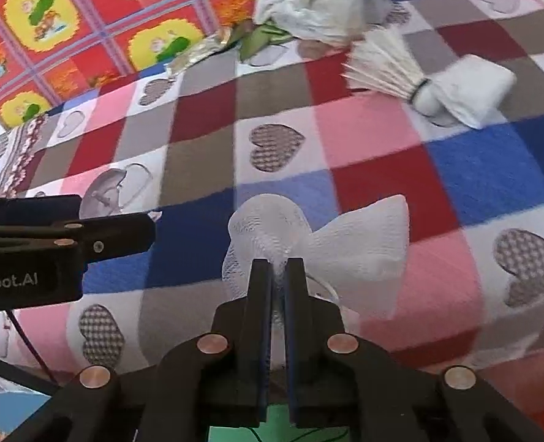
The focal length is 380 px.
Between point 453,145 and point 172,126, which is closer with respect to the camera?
point 453,145

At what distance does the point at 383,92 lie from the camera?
0.303m

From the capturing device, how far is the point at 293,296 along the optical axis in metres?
0.102

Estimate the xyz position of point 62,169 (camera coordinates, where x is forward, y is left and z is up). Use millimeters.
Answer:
(408, 257, 56)

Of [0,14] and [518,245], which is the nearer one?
[518,245]

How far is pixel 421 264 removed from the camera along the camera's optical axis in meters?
0.212

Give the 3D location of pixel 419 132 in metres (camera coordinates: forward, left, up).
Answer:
(0.266, -0.113, 0.065)

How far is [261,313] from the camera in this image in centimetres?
9.6

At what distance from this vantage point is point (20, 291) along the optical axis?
0.097 metres

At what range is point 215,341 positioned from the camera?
0.273 feet

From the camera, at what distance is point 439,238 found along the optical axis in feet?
0.709

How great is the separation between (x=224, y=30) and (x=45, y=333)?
0.408 meters

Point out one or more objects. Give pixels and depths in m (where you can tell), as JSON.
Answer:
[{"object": "white shuttlecock", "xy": [383, 64], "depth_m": 0.269}, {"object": "white foam net sleeve", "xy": [329, 245]}, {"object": "checked heart tablecloth", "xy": [463, 153], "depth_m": 0.242}, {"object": "foil tube", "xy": [200, 52], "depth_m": 0.448}, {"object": "folded white tissue", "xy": [470, 89], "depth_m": 0.240}]

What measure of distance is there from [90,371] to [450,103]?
275mm

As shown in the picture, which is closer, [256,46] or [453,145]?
[453,145]

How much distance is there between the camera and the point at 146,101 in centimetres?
42.9

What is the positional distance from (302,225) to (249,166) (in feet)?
0.549

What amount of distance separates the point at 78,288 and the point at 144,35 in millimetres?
451
